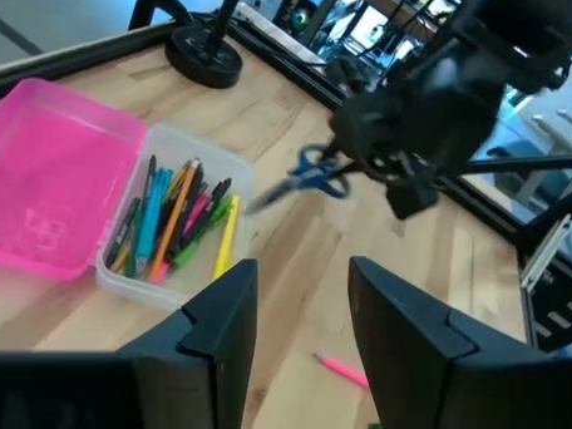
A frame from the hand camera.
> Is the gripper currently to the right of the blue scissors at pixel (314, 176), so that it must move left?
Nope
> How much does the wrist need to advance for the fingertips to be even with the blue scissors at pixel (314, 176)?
About 35.2 cm
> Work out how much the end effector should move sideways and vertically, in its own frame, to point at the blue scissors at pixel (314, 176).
Right 4.1 cm; down 7.0 cm
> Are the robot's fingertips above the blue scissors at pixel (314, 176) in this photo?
Nope
